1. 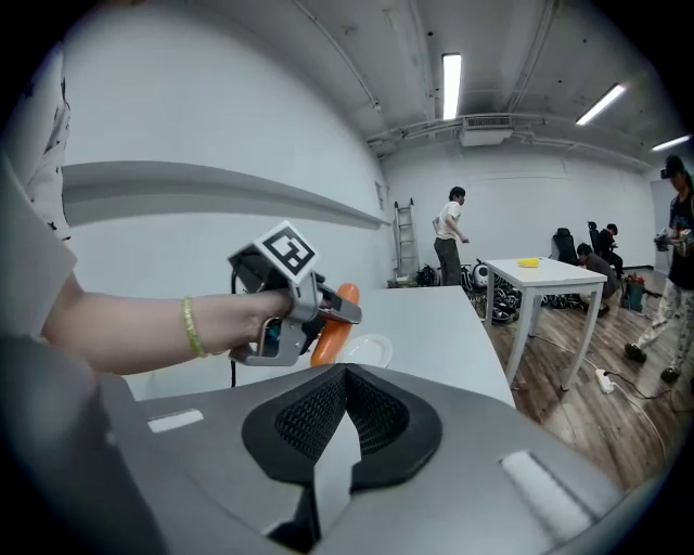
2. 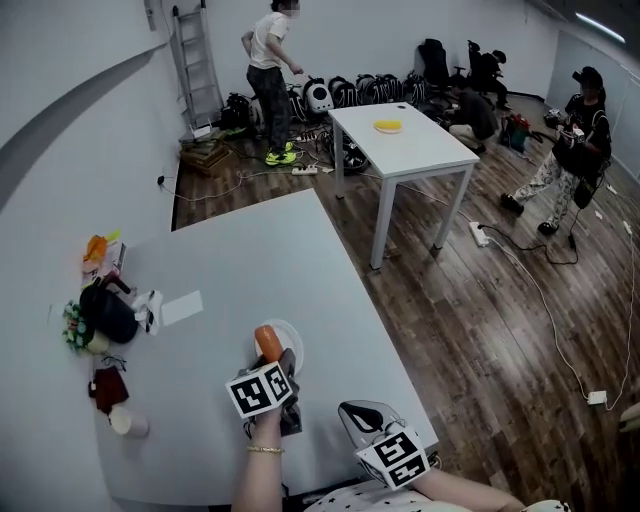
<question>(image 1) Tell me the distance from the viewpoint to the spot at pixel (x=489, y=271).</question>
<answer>115.1 centimetres.</answer>
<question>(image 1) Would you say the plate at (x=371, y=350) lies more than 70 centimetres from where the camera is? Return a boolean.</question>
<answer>False</answer>
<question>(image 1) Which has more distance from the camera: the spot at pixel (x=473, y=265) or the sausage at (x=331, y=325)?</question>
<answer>The spot at pixel (x=473, y=265).</answer>
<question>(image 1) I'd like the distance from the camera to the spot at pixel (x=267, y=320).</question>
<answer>16.8 centimetres.</answer>
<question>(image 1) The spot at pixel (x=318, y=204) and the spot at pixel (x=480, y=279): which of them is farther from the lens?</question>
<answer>The spot at pixel (x=480, y=279).</answer>
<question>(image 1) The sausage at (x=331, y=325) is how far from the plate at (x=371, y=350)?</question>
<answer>19.2 centimetres.</answer>
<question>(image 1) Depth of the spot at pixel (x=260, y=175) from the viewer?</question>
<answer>73.8 centimetres.</answer>
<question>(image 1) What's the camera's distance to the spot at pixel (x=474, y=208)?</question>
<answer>264.4 centimetres.</answer>
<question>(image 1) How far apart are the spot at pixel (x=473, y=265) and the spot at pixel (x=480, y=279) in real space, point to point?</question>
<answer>63.9 centimetres.</answer>
